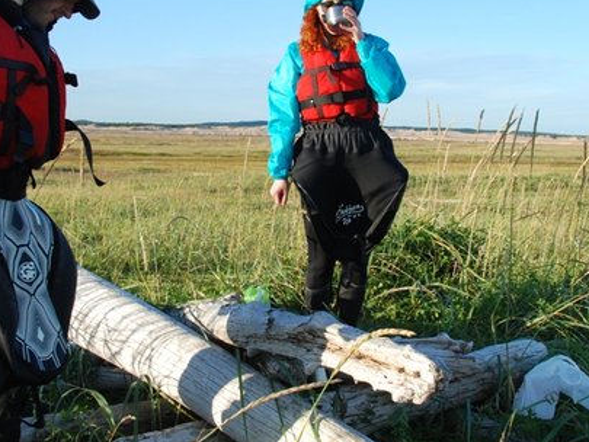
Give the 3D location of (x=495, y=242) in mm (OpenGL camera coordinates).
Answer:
(1450, -149, -5546)

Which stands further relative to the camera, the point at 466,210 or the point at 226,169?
the point at 226,169

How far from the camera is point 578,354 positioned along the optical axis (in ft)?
14.1

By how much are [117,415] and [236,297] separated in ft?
2.63

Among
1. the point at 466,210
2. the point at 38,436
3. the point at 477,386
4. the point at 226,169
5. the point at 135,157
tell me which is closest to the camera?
the point at 38,436

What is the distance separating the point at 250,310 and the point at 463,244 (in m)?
2.68

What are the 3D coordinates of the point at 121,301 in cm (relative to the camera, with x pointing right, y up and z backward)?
(-87, -41, -383)

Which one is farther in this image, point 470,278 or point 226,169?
point 226,169

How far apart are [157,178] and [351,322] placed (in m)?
18.7

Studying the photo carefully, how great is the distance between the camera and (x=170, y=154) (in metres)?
50.2

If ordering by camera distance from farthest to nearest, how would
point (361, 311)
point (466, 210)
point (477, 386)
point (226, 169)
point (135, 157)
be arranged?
1. point (135, 157)
2. point (226, 169)
3. point (466, 210)
4. point (361, 311)
5. point (477, 386)

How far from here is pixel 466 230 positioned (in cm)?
581

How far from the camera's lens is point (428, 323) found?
4.73 m

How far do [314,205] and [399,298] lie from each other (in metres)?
1.25

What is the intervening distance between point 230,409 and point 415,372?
0.73 m

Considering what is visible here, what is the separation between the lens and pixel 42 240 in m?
2.74

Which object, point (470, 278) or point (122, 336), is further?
point (470, 278)

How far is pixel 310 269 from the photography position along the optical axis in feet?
14.6

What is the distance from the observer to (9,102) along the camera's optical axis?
8.09 ft

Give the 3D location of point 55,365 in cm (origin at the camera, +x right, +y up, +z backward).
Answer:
(-82, -50, -263)

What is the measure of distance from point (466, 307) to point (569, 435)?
1289 mm

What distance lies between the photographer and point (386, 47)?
4.12 metres

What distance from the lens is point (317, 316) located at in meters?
3.34
